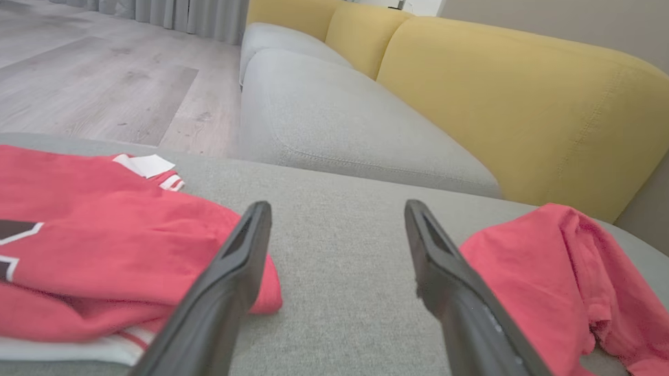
Query: Along the viewing direction, how far away is the spot at pixel (328,331), in cm? Use a full sentence.
Result: The spot at pixel (328,331) sits 22.2 centimetres from the camera.
Query: What's the depth of the spot at pixel (609,9) in this frame, in cm? Use a full sentence.
Result: The spot at pixel (609,9) has a depth from the camera of 93.8 centimetres.
Query: Where along the depth axis is the yellow backrest at pixel (516,96), counting from the camera, in cm? Use a full sentence.
Result: The yellow backrest at pixel (516,96) appears at a camera distance of 83.0 centimetres.
Query: Is the separation between the spot at pixel (525,170) and the camera under 50 centimetres? Reply YES or NO.
Result: NO
